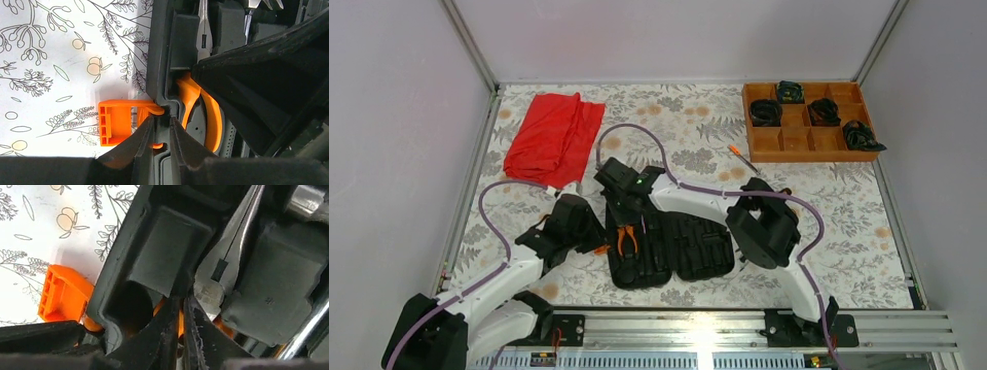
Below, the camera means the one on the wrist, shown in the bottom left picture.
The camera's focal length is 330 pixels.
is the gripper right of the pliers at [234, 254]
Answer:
no
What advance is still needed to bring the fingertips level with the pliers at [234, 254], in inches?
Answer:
0.2 inches
